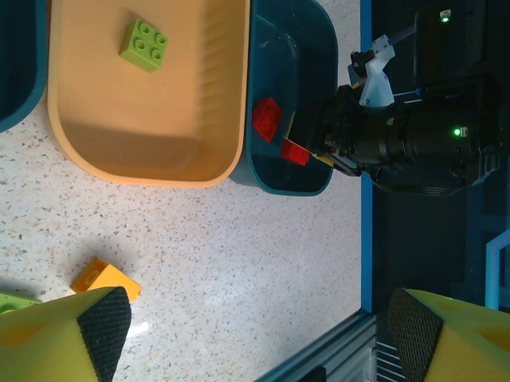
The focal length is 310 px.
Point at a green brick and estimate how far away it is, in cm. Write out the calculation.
Position in the image: (144, 45)
Edges: (134, 63), (154, 29)
Apparent span = √((154 - 134)² + (63 - 29)²) = 39 px
Real span ≈ 3.6 cm
Distance = focal length × real span / apparent span = 310 × 3.6 / 39 = 28.6 cm
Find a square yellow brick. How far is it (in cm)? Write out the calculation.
Position in the image: (100, 274)
Edges: (81, 274), (139, 285)
Apparent span = √((139 - 81)² + (285 - 274)²) = 59 px
Real span ≈ 4.9 cm
Distance = focal length × real span / apparent span = 310 × 4.9 / 59 = 25.7 cm
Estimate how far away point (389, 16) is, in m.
0.64
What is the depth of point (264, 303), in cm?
42.8
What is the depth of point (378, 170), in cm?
31.1
